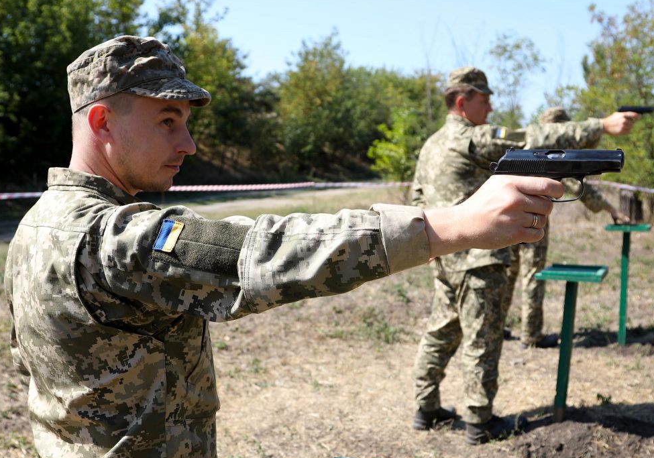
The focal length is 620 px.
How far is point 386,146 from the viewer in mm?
13902

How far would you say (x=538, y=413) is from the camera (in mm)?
4379

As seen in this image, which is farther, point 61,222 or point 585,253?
point 585,253

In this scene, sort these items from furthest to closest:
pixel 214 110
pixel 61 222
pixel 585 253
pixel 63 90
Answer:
pixel 214 110 → pixel 63 90 → pixel 585 253 → pixel 61 222

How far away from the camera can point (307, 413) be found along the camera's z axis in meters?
4.49

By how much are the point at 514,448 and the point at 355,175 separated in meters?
30.8

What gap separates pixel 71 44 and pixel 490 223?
57.0 ft

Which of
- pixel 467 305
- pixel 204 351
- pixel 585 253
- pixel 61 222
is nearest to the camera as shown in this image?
pixel 61 222

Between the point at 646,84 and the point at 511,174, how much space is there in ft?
36.1

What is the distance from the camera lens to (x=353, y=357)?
563 centimetres

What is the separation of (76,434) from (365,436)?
2878 millimetres

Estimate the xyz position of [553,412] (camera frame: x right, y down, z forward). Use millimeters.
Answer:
(1576, 1282, 4305)

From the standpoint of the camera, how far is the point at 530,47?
14.1 m

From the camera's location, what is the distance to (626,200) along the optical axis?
11.5m

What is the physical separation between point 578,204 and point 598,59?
2.92 metres

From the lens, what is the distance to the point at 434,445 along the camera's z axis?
4.01 m

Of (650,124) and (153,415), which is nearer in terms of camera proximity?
(153,415)

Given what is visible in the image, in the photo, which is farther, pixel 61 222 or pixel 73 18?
pixel 73 18

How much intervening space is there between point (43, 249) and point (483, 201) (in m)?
0.99

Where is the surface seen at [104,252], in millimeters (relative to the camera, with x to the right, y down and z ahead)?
(-462, 49, 1291)

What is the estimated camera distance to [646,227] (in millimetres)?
5618

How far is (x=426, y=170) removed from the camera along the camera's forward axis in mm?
4323

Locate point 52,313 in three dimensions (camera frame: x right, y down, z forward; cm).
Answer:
(-63, 20, 143)
